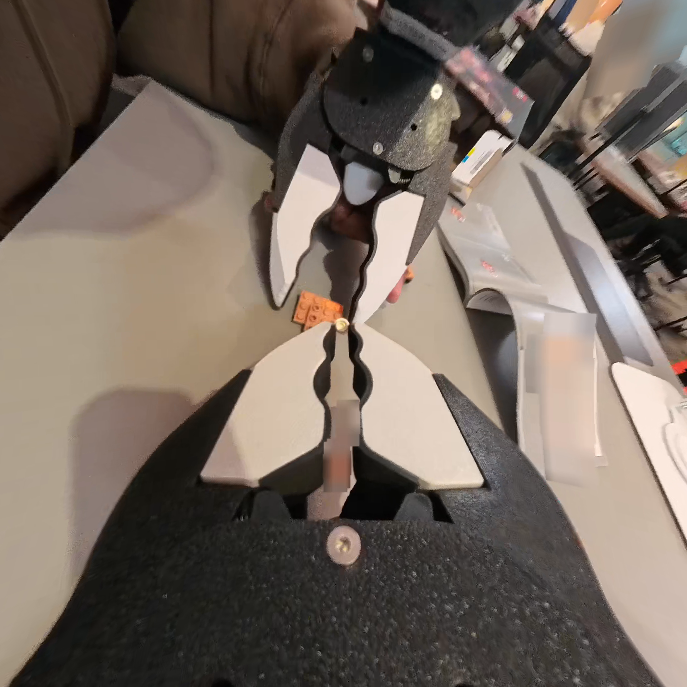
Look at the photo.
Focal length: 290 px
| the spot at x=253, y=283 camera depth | 198 mm |
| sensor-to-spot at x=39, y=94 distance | 152 mm |
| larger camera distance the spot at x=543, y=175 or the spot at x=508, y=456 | the spot at x=543, y=175 |
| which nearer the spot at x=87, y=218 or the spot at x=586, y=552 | the spot at x=87, y=218 |
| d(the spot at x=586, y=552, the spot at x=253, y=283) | 318 mm |
